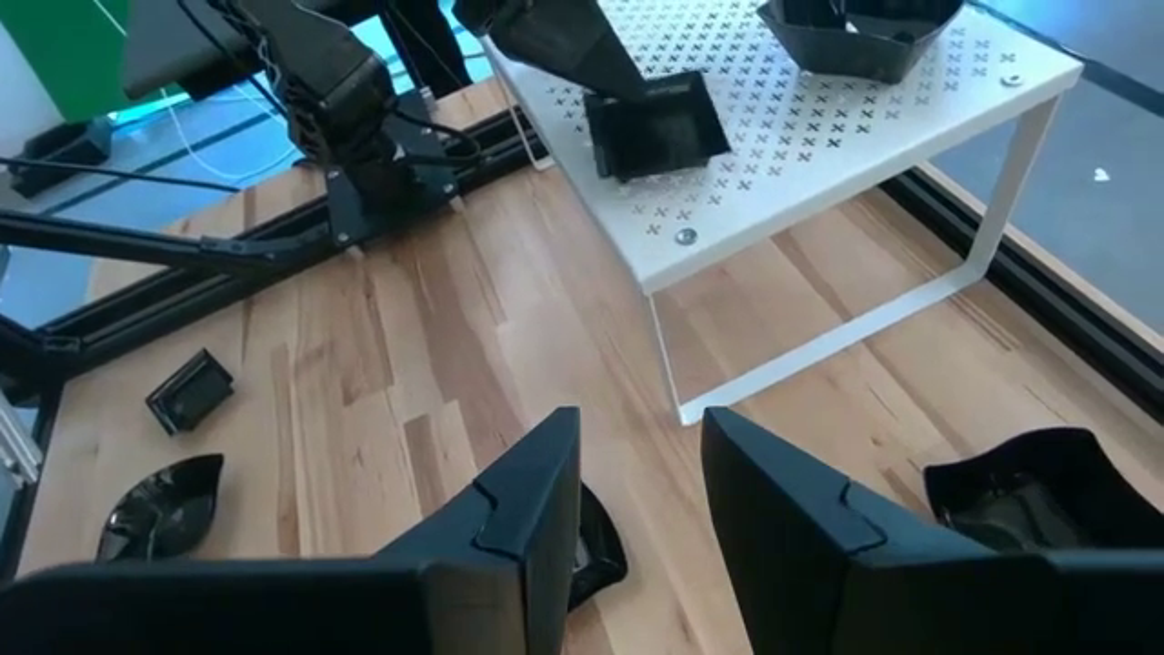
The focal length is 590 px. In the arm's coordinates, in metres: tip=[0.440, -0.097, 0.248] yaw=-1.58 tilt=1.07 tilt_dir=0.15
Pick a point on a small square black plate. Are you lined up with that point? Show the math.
Small square black plate: at (657, 135)
Spot straight below the gripper: below the picture
Error right in the picture ~ 0.000 m
Error up in the picture ~ 0.202 m
Picture right, in the arm's axes = (cos(yaw), sin(yaw)) = (cos(-1.58), sin(-1.58)) = (-0.009, -1.000)
Picture up, in the arm's axes = (-sin(yaw), cos(yaw)) = (1.000, -0.009)
Move = error right * picture right + error up * picture up = 0.000 * (-0.009, -1.000) + 0.202 * (1.000, -0.009) = (0.202, -0.002) m
Target = tip + move = (0.440, -0.097) + (0.202, -0.002) = (0.642, -0.099) m
Length of the move = sqrt(0.202**2 + (-0.002)**2) = 0.202 m
Lined up (within 0.02 m)? 0.202 >= 0.02, so no
